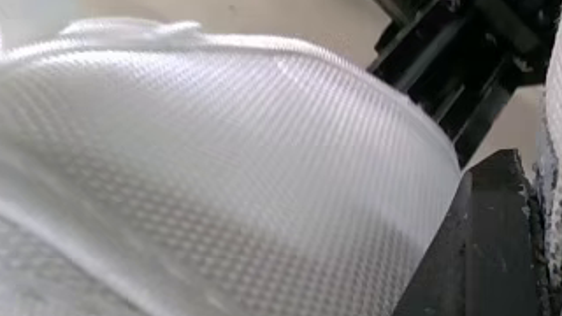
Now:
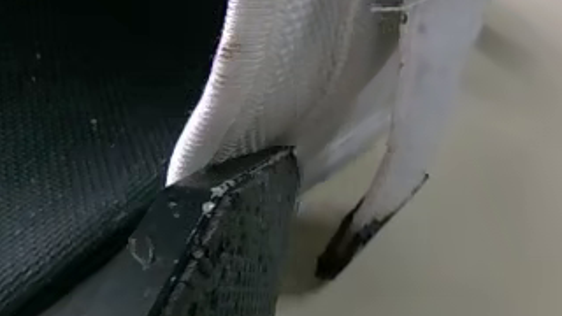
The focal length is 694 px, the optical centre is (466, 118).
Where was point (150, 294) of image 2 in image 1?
on the gripper
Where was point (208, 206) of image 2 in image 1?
on the gripper
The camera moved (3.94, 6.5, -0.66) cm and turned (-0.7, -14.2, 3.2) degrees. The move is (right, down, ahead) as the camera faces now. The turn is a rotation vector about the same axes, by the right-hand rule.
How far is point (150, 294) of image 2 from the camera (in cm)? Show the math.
Same point in image 1: it moves with the camera, so can't triangulate
Depth ≈ 6.1 cm
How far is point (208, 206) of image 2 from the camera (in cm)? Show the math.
Same point in image 1: it moves with the camera, so can't triangulate
Depth ≈ 7.1 cm
